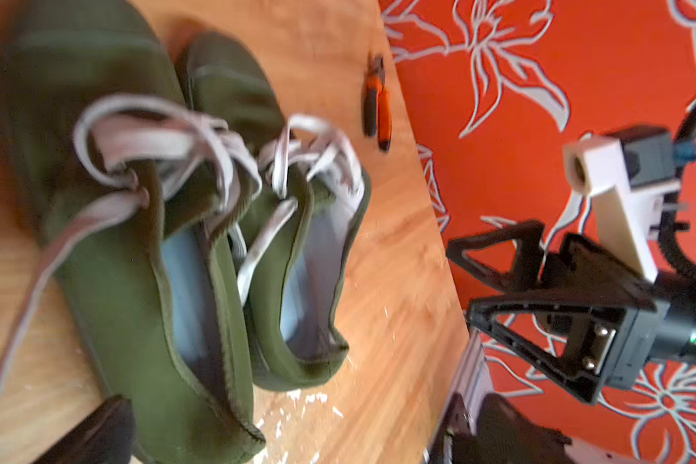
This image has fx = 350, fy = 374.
How far away along the pointing direction is the insole near 195,311 from the gripper fingertips (centimeters)? No need to be exact. Leave out the unit.
9
Tell the distance of the fingers tips to the olive-green shoe near 147,278. Answer in centimeters. No need to be exact. Leave out the unit.
10
how far left-right is the insole near 195,311 relative to the hand
Answer in centimeters. No need to be exact.
6 to the left
